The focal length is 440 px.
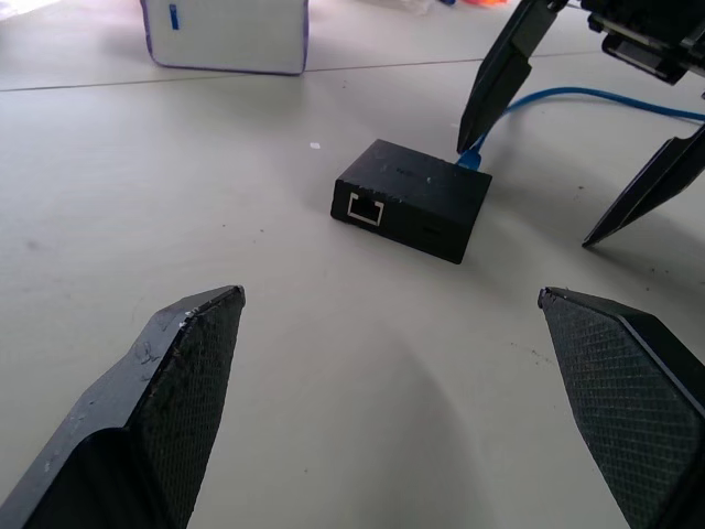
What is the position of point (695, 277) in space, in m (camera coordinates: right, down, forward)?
(0.138, 0.004, 0.172)

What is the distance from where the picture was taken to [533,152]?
8.83 inches

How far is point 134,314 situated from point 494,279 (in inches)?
4.59

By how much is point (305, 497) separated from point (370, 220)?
10.2cm

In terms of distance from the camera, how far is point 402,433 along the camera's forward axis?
4.24 inches

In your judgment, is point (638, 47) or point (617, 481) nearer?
point (617, 481)

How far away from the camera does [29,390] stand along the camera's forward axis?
0.327 ft

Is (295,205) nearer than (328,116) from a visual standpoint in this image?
Yes

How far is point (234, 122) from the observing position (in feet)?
0.66

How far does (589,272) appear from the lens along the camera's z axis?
0.17 meters

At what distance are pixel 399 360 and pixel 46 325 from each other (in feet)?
0.32

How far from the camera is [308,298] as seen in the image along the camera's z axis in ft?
0.44

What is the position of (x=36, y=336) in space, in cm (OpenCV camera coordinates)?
(-8.2, 1.8, 11.1)

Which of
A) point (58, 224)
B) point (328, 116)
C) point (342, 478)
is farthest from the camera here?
point (328, 116)

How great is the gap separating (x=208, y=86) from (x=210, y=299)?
6.96 inches

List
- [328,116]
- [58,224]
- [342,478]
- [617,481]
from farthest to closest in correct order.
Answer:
[328,116] > [58,224] > [342,478] > [617,481]

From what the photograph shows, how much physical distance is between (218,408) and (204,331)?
0.057 ft

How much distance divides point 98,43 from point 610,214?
277 mm

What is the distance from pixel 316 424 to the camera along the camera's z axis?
0.10 m

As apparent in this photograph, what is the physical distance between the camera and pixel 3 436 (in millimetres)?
89

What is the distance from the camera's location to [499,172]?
0.20 metres

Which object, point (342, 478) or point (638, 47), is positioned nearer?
point (342, 478)

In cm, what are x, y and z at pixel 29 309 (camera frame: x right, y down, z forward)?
(-8.9, 1.2, 11.7)
